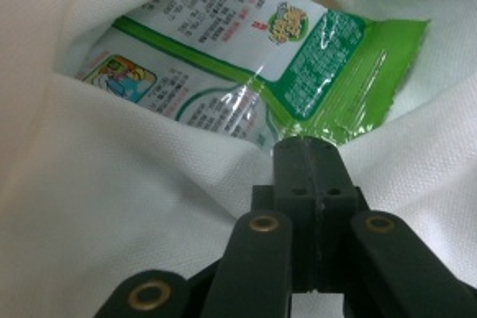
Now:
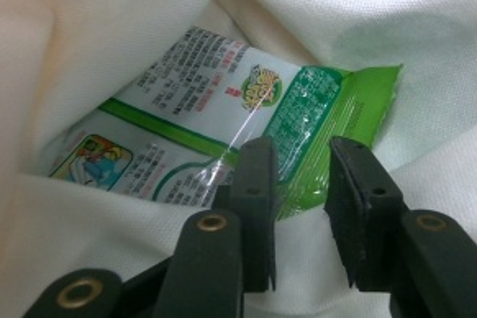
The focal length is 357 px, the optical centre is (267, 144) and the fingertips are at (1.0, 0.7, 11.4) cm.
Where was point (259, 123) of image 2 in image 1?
[285, 57]
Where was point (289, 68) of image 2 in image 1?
[316, 7]
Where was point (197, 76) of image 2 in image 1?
[224, 8]
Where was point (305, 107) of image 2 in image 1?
[328, 49]
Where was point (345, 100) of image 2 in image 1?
[367, 48]
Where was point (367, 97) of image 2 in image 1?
[391, 48]
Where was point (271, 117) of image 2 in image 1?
[295, 53]
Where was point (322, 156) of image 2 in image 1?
[341, 100]
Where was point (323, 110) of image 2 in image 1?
[345, 55]
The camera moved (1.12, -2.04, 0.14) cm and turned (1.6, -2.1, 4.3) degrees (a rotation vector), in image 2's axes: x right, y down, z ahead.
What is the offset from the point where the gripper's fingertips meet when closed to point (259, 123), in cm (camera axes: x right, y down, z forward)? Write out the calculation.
Match in image 1: (285, 57)
Lens distortion: small
With the camera's turn undone = (285, 57) rotated by (-1.6, 2.1, -4.3) degrees = (292, 66)
Parallax in y = 66 - 123 = -57 px
Pixels from centre = 66 - 144 = -78 px
Depth = (focal length * move down - pixels from centre * move ahead) / parallax = (357 * (-2.04) - (-78) * 0.14) / (-57) = (-728.28 - (-10.92)) / (-57) = -717.36 / (-57) = 12.6 cm
Right of the camera = (x - centre x) * depth / focal length = (259 - 267) * 12.6 / 357 = -0.3 cm
Down from the camera = (y - centre y) * depth / focal length = (123 - 144) * 12.6 / 357 = -0.7 cm
Offset = (right, down, depth) - fingertips = (-0.3, -0.7, 12.6) - (1.0, 0.7, 11.4) = (-1.3, -1.4, 1.2) cm
Between the fingers? no
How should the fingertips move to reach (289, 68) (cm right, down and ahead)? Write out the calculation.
Match in image 1: (316, 7)
Lens distortion: small
With the camera's turn undone = (316, 7) rotated by (-1.6, 2.1, -4.3) degrees = (319, 14)
Parallax in y = 14 - 68 = -54 px
Pixels from centre = 14 - 144 = -130 px
Depth = (focal length * move down - pixels from centre * move ahead) / parallax = (357 * (-2.04) - (-130) * 0.14) / (-54) = (-728.28 - (-18.2)) / (-54) = -710.08 / (-54) = 13.1 cm
Right of the camera = (x - centre x) * depth / focal length = (289 - 267) * 13.1 / 357 = 0.8 cm
Down from the camera = (y - centre y) * depth / focal length = (68 - 144) * 13.1 / 357 = -2.8 cm
Offset = (right, down, depth) - fingertips = (0.8, -2.8, 13.1) - (1.0, 0.7, 11.4) = (-0.2, -3.5, 1.7) cm
Between the fingers? no
